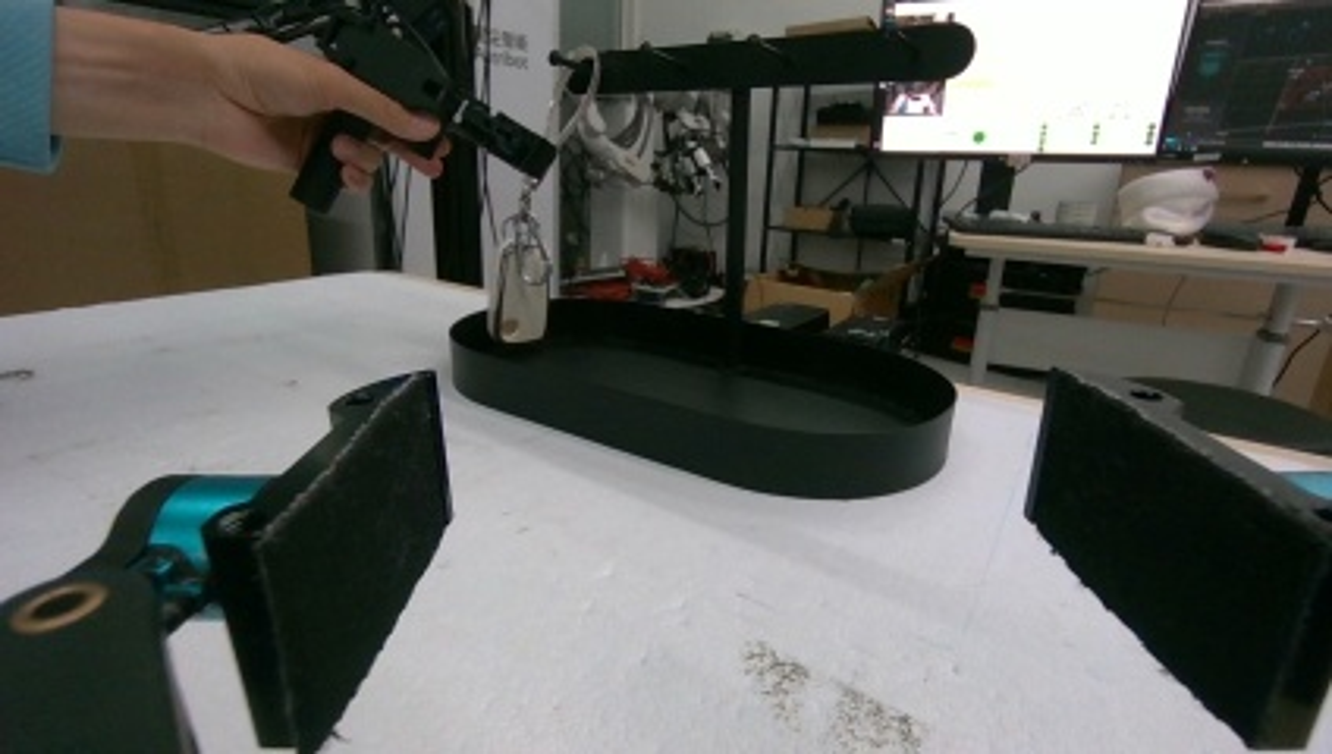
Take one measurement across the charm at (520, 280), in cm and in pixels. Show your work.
Physical span ≈ 10.5 cm
Endpoints: (515, 342), (529, 176)
Apparent span = sqrt((529 - 515)^2 + (342 - 176)^2) = 167 px
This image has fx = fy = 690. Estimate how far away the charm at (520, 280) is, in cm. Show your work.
Depth = focal length * physical span / apparent span = 690 * 10.5 / 167 = 43.4 cm
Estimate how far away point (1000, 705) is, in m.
0.179
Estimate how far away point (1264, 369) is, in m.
1.442
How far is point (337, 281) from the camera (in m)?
0.685
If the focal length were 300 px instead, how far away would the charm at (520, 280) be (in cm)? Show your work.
Depth = focal length * physical span / apparent span = 300 * 10.5 / 167 = 18.9 cm
